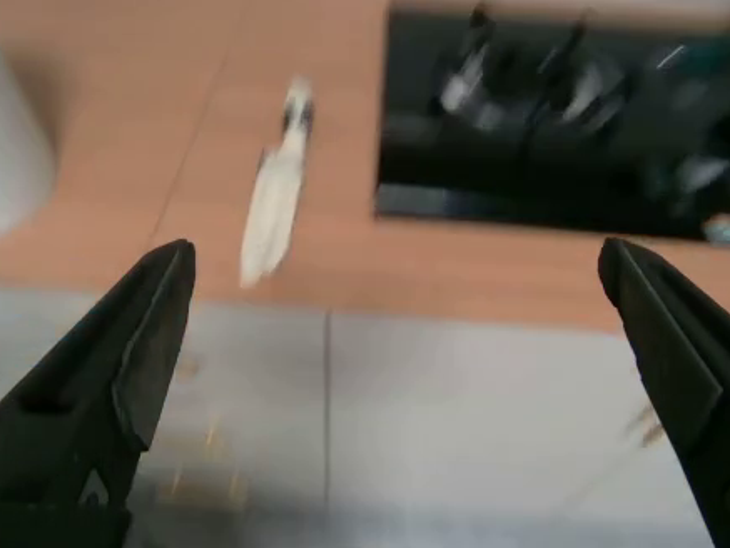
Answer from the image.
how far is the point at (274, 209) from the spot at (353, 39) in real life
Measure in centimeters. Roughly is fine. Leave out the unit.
30
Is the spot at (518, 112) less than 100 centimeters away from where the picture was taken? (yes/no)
yes
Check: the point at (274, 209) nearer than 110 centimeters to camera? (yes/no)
yes
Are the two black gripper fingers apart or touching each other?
Spread apart
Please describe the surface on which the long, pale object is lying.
It is lying on an orange-brown surface that resembles a wooden countertop.
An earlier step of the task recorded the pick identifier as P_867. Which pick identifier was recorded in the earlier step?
The recorded pick identifier was P_867.
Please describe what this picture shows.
This blurry view between two black gripper fingers shows an orange-brown surface holding a long, pale object and a dark rectangular area with indistinct shiny items, with pale panels below.
